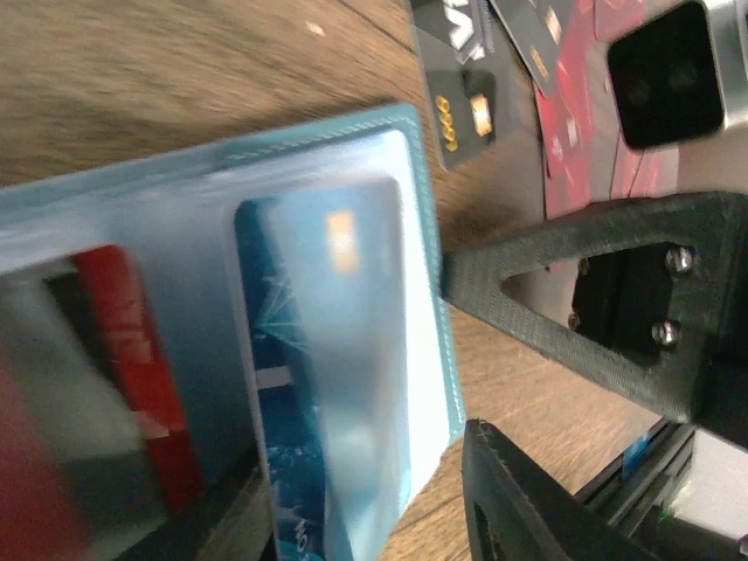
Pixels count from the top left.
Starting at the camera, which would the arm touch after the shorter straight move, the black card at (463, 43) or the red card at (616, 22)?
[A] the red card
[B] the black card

B

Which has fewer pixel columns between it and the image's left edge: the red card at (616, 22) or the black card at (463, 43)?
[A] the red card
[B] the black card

B

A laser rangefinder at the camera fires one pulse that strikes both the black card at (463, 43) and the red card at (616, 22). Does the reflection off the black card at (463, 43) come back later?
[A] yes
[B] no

B

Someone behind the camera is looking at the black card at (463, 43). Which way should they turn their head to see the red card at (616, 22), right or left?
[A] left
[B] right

B

